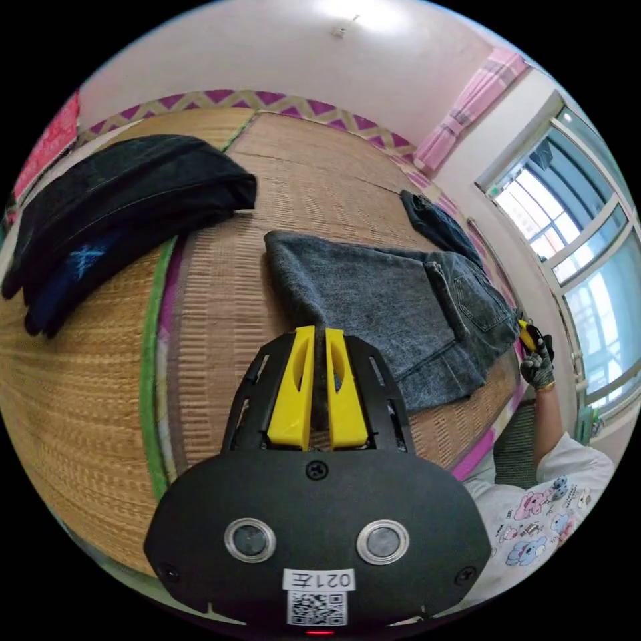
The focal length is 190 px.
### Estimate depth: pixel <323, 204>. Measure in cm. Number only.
33.2

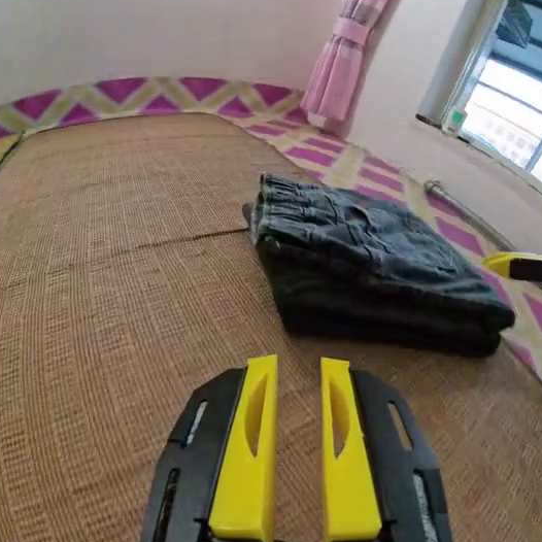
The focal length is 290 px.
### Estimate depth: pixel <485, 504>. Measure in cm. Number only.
17.8

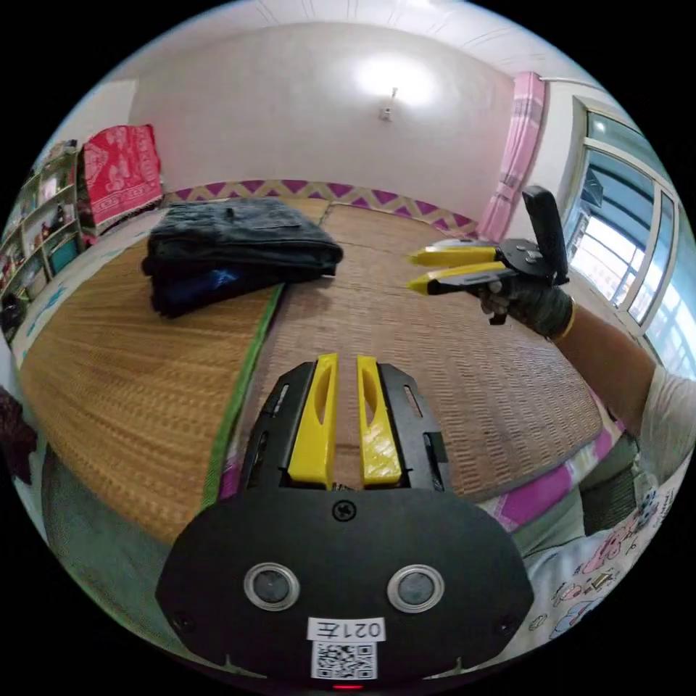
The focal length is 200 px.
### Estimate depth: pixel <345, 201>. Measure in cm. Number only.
150.8

